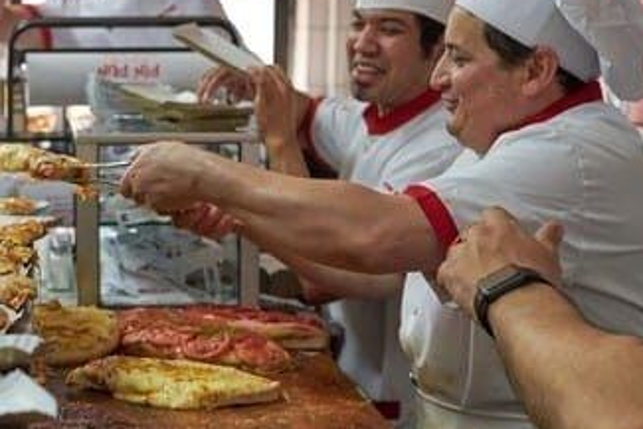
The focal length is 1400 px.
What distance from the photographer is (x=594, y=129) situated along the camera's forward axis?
2.46 m

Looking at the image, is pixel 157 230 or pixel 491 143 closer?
pixel 491 143

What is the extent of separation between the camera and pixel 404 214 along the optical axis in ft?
7.65

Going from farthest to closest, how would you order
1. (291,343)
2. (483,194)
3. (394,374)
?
(394,374) > (291,343) > (483,194)

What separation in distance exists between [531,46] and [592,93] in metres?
0.16

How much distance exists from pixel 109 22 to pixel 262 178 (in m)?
1.55

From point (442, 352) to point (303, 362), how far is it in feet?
1.47

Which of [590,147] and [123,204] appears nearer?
[590,147]

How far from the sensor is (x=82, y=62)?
3911 mm

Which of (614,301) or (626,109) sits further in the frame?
(626,109)

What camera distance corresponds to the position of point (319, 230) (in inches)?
94.9

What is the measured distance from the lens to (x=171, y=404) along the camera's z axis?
2573 millimetres

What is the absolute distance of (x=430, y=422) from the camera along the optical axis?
2.78 m

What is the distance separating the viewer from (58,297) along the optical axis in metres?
3.59

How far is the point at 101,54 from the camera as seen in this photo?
3925 mm

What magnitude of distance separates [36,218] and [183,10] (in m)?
1.56

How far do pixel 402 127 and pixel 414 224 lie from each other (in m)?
1.34

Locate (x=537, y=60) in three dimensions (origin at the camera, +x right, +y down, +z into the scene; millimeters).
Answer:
(374, -271, 2511)

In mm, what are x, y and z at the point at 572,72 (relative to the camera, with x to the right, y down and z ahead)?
(439, -252, 2537)

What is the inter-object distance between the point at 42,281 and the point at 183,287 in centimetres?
44

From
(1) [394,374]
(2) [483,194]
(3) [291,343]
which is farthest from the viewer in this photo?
(1) [394,374]

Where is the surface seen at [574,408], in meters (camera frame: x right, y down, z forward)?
(0.27, 0.21, 1.56)

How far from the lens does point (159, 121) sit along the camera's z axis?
134 inches
